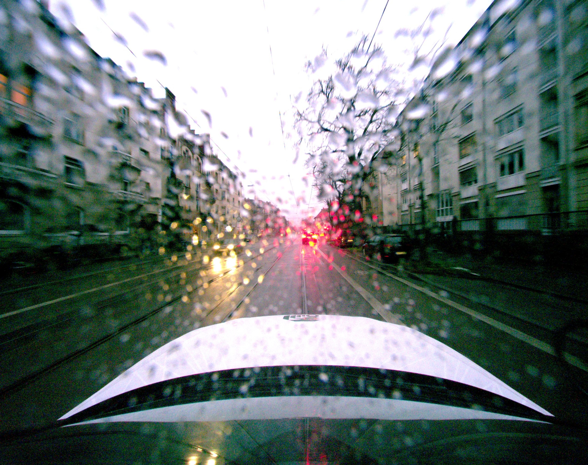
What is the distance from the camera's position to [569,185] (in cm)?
1221

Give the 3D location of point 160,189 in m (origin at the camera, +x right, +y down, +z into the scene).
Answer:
(-16.60, -5.00, 26.46)

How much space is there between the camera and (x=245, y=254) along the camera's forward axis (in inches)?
647

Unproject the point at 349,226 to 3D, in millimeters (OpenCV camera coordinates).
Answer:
(9473, -940, 40411)

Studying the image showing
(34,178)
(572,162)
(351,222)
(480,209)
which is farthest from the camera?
(351,222)

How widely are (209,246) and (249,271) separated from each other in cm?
2160

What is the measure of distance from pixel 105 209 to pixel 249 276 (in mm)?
18726

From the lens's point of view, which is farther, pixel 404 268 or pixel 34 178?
pixel 34 178

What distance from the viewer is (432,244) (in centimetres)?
1529

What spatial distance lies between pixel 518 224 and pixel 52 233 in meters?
31.9

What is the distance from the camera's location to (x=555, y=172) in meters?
12.9

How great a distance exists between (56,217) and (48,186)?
2.77 meters

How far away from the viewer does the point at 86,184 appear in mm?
17673

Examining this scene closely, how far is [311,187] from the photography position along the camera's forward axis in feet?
129

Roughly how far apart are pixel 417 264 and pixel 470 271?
172 centimetres

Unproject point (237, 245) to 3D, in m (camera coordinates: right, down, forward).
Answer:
(-4.73, 1.13, 17.25)

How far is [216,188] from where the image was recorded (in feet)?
147

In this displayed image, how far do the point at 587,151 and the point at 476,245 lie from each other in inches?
292

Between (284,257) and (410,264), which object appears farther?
(284,257)

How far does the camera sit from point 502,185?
1643cm

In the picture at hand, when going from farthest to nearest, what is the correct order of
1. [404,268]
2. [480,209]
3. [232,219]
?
[232,219] → [480,209] → [404,268]

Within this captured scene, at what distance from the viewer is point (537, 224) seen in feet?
28.1

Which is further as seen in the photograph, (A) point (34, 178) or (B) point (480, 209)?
(B) point (480, 209)
